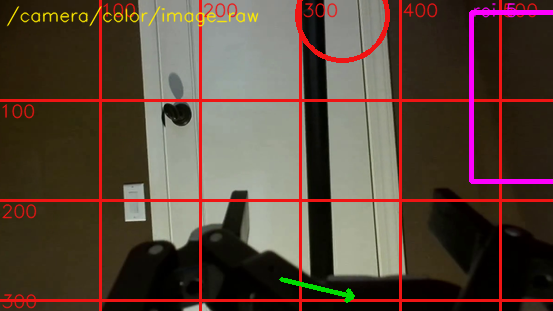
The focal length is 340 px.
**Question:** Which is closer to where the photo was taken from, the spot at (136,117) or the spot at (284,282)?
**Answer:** spot at (284,282)

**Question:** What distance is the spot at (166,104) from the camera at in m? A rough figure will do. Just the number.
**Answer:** 1.00

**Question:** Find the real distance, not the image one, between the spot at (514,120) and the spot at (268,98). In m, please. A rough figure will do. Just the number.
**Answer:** 0.57

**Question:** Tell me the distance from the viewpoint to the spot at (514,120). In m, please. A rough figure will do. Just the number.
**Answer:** 0.69

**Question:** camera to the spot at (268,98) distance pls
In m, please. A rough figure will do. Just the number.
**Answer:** 0.94

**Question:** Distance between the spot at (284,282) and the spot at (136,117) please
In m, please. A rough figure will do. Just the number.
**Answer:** 1.08

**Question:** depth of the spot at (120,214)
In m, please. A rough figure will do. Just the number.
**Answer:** 1.07

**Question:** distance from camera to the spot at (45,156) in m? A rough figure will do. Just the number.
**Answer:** 1.15

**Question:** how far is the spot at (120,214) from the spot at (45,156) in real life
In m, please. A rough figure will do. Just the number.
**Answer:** 0.35

